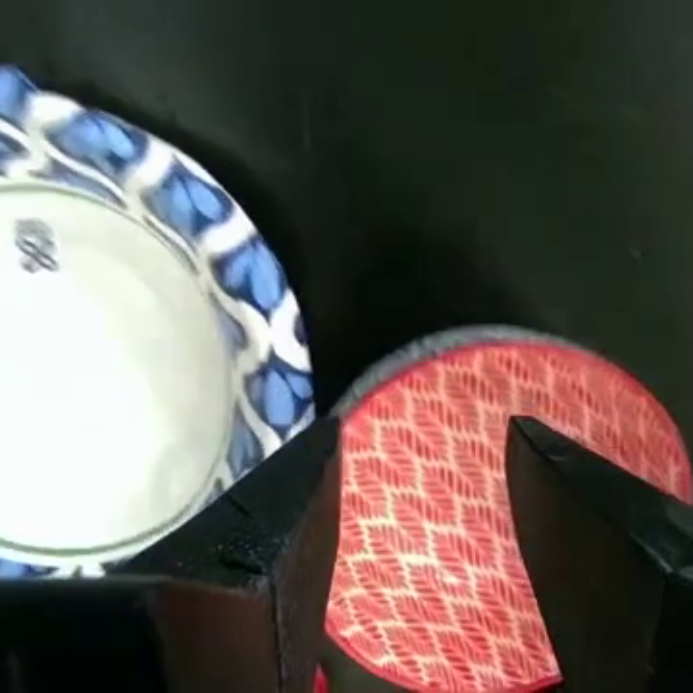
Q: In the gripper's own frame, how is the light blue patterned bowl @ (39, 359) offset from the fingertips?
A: left by 126 millimeters, then down by 23 millimeters, then forward by 100 millimeters
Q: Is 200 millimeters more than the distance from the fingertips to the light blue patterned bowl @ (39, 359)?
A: yes
